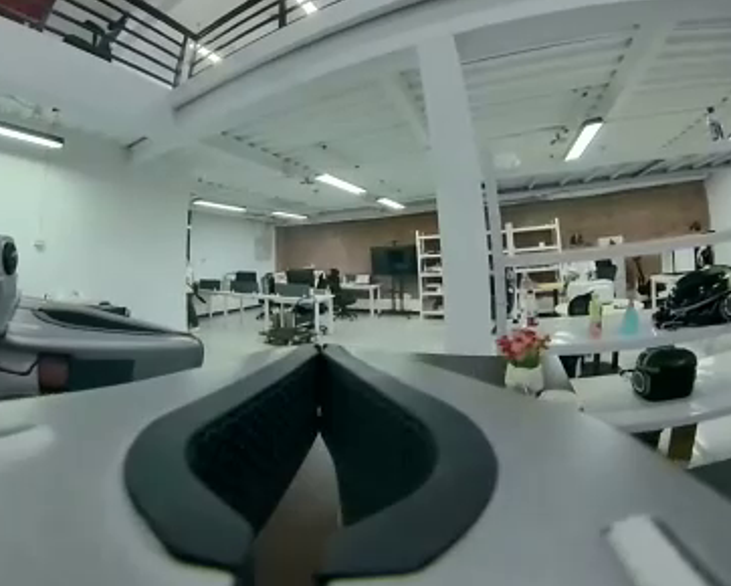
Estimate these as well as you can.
- Give me the depth of point 61,114. Use feet. Digits only.
= 5.3
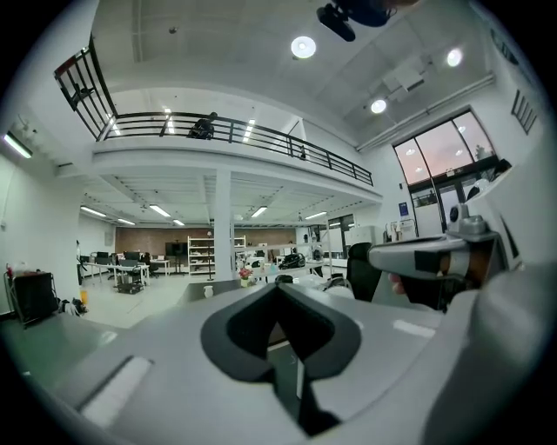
- Give me the depth of point 231,225. Use feet. Digits only.
= 5.9
